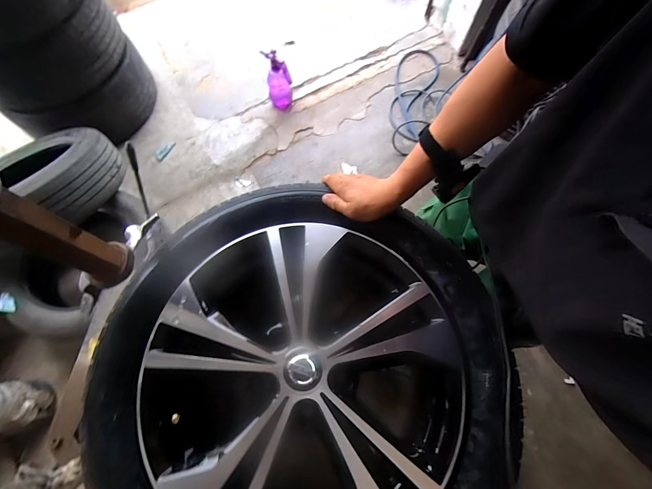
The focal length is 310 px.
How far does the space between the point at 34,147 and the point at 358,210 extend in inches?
60.85

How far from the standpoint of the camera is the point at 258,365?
1.400 feet

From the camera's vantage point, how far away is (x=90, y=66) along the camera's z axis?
128.9cm

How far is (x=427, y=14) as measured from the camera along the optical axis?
5.715 feet

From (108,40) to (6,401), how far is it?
145.4cm

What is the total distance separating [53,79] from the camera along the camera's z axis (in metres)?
1.219

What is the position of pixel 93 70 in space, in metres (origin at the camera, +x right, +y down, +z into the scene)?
(-0.990, -0.739, 1.301)

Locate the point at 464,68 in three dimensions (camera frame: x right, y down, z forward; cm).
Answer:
(78.0, -99.3, 172.2)

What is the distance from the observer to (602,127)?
216 millimetres

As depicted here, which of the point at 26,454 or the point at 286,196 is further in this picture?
the point at 26,454

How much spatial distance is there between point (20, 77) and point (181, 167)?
2.023 ft

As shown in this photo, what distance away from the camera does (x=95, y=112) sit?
140.4 centimetres

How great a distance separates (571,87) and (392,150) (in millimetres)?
1399

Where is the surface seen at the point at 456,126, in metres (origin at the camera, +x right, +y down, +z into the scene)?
(0.170, -0.153, 0.397)

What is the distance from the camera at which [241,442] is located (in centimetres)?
39.8

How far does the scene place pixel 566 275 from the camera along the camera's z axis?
266 mm

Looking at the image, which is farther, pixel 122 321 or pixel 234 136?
pixel 234 136

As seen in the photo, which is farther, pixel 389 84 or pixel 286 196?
pixel 389 84

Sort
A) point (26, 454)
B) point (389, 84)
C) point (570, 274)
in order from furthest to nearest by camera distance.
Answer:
point (389, 84) > point (26, 454) > point (570, 274)

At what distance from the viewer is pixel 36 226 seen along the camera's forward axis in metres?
0.282

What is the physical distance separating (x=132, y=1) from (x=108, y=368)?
2.670 meters

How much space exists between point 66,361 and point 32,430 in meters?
0.236

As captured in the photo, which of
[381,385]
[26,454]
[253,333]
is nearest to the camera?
[381,385]
